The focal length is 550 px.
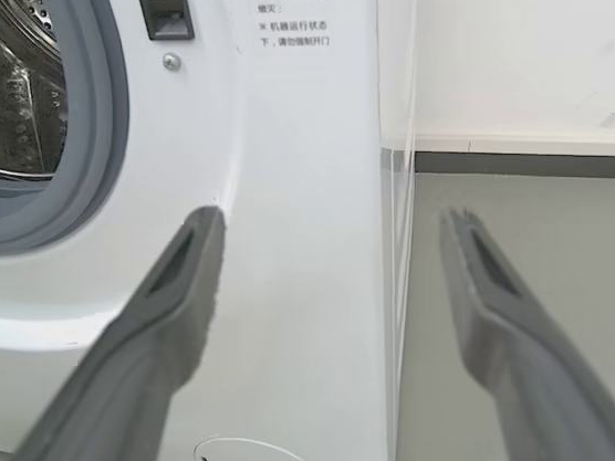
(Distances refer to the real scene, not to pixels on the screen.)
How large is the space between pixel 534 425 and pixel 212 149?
0.242 metres

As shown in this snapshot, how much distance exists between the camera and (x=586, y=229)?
79.3 centimetres

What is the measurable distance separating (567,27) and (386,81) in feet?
2.092

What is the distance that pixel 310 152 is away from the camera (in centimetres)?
25.8

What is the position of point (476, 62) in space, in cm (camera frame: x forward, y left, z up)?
(80.6, -25.8, 25.8)

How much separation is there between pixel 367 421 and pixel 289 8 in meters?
0.304

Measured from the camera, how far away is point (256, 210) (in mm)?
289

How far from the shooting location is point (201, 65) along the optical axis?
260 millimetres

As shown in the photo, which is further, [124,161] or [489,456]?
[489,456]

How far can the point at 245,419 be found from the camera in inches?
17.22

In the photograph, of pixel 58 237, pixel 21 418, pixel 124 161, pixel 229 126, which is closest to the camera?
pixel 229 126

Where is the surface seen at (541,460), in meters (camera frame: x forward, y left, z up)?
(0.067, -0.029, -0.028)

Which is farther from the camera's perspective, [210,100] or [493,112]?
[493,112]

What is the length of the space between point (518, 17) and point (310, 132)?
2.088 feet

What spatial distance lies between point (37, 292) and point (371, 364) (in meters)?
0.254

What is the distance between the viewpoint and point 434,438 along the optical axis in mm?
585

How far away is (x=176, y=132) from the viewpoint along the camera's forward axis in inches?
11.47

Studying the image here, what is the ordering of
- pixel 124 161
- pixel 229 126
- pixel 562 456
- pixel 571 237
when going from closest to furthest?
pixel 562 456 → pixel 229 126 → pixel 124 161 → pixel 571 237

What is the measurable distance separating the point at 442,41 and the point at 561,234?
33.9 cm

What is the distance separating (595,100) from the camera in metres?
0.797

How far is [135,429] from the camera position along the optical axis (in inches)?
2.77

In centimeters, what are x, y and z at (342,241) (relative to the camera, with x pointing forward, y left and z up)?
(29.2, -1.9, -0.5)

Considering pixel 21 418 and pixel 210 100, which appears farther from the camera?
pixel 21 418
